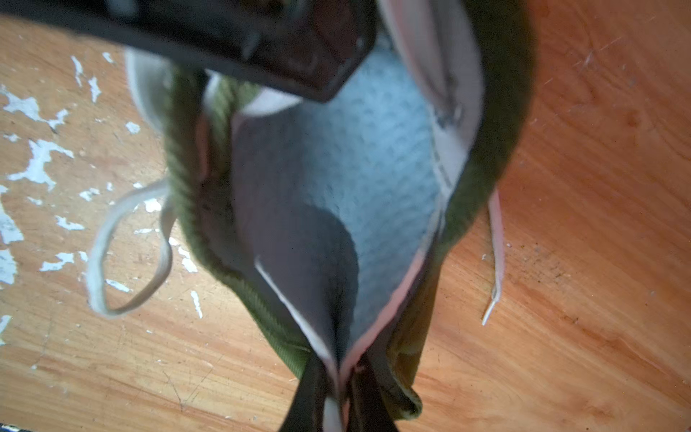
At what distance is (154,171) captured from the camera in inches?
5.15

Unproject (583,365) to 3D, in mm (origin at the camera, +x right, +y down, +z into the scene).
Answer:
(195, 115, 192)

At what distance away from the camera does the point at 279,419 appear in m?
0.186

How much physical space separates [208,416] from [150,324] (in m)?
0.082

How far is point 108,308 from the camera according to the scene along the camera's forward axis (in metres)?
0.151

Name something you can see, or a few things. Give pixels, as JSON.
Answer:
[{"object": "grey insole", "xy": [354, 168]}]

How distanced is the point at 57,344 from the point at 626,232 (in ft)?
1.241

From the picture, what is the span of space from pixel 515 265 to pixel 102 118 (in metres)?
0.253

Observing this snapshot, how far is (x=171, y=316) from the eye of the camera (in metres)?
0.156

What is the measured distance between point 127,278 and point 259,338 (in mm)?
88

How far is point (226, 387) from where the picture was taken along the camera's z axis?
17.4cm

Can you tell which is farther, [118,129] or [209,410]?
[209,410]

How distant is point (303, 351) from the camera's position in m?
0.083

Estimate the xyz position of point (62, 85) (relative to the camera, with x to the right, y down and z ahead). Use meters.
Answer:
(-0.134, -0.056, 0.117)

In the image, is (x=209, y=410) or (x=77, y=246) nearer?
(x=77, y=246)

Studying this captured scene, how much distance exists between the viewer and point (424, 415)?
0.196m

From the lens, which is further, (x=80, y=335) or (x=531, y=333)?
(x=531, y=333)

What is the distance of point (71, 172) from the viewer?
128mm
